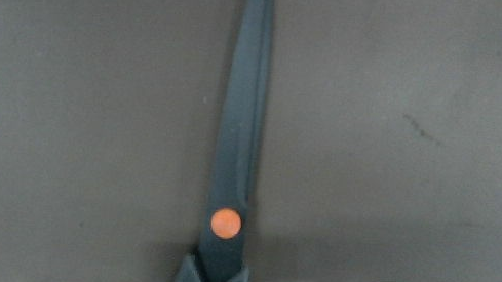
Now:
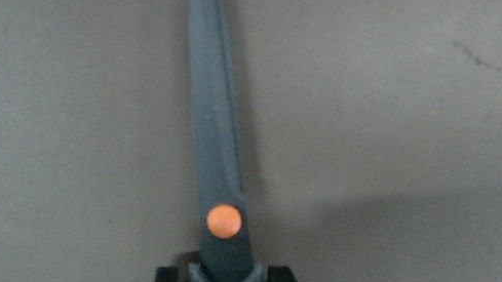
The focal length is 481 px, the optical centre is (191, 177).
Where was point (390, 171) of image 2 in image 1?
[336, 217]
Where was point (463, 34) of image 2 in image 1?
[413, 108]
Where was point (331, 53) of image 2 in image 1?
[298, 107]
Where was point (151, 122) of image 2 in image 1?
[132, 142]
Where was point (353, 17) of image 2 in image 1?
[322, 79]
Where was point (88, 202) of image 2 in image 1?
[64, 204]
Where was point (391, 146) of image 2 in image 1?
[340, 195]
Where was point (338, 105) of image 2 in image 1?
[298, 152]
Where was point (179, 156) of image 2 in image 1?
[152, 175]
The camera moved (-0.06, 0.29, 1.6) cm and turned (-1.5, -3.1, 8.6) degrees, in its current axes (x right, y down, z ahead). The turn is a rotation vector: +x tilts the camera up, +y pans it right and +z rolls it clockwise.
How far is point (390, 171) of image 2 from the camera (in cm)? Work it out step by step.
Match in image 1: (336, 217)
Lens distortion: small
With the camera's turn undone = (336, 217) rotated by (1.5, 3.1, -8.6) degrees = (368, 181)
Shift in x = 368 - 390 = -22 px
Pixels from centre = 368 - 191 = 177 px
Depth = (focal length * move right - pixels from centre * move ahead) / shift = (481 * (-0.06) - 177 * 1.6) / (-22) = (-28.86 - 283.2) / (-22) = -312.06 / (-22) = 14.2 cm
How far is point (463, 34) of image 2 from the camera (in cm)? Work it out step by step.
Match in image 1: (413, 108)
Lens distortion: small
With the camera's turn undone = (413, 108) rotated by (1.5, 3.1, -8.6) degrees = (432, 58)
Shift in x = 432 - 463 = -31 px
Pixels from centre = 432 - 191 = 241 px
Depth = (focal length * move right - pixels from centre * move ahead) / shift = (481 * (-0.06) - 241 * 1.6) / (-31) = (-28.86 - 385.6) / (-31) = -414.46 / (-31) = 13.4 cm
